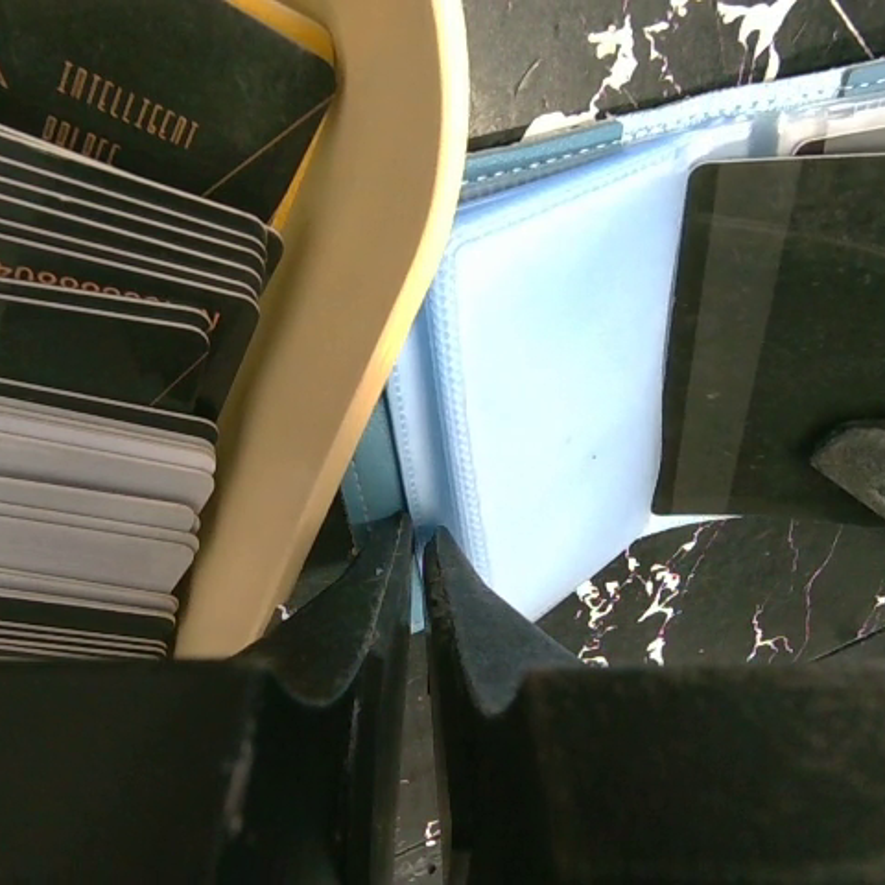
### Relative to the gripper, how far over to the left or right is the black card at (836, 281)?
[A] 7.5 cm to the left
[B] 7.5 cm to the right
[B]

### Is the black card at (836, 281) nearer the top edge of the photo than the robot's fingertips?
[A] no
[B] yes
[B]

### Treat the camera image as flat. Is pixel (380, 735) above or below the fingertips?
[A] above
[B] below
[B]

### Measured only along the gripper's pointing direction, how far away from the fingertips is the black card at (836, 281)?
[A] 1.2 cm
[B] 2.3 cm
[B]

